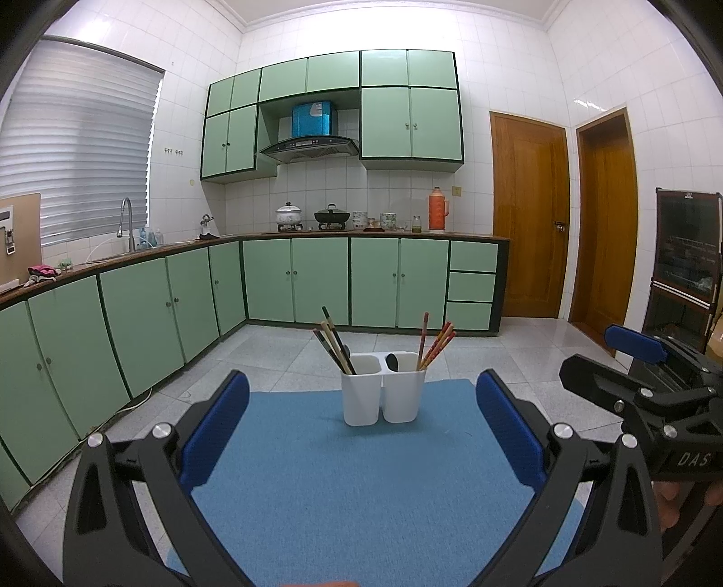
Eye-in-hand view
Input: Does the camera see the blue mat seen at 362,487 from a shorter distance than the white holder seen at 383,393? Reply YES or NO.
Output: YES
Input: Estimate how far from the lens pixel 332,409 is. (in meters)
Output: About 0.54 m
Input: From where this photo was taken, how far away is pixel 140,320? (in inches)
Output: About 45 in
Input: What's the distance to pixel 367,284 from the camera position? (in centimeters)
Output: About 212 cm
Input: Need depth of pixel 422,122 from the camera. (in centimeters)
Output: About 181 cm
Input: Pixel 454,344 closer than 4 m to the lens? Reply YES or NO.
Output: YES
